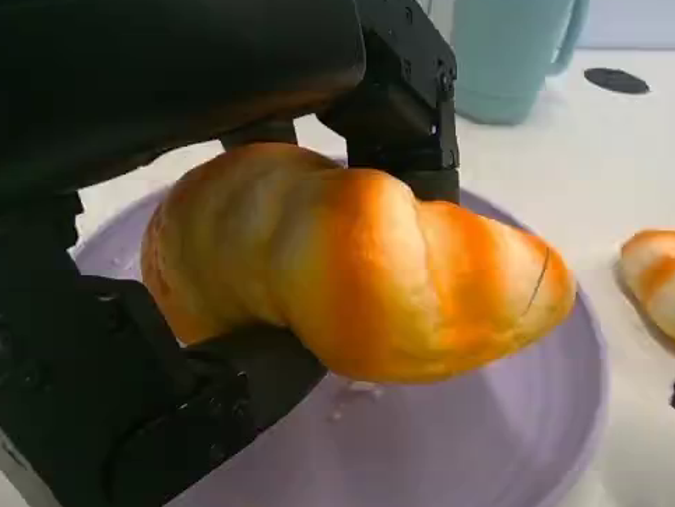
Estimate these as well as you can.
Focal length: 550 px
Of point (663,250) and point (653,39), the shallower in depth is point (663,250).
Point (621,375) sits twenty-three centimetres from the camera.
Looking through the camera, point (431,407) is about twenty-one centimetres away.
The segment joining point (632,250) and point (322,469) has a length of nineteen centimetres.
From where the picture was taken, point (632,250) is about twenty-seven centimetres away.
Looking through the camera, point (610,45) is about fifty-nine centimetres away.
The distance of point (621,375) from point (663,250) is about six centimetres.
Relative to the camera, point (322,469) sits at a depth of eighteen centimetres.
